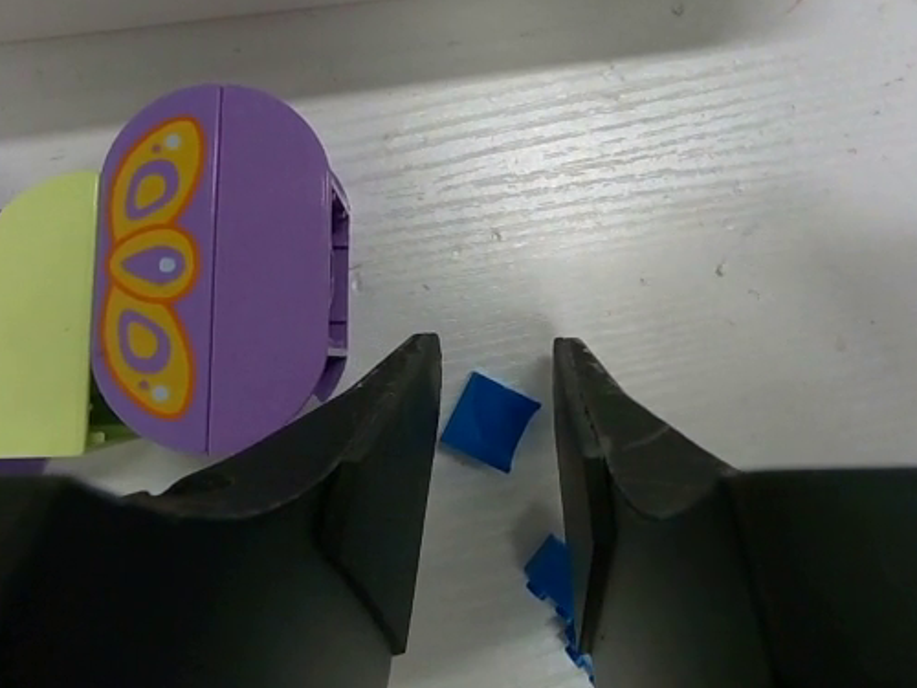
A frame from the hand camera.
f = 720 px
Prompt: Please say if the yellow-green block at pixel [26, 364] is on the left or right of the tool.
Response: left

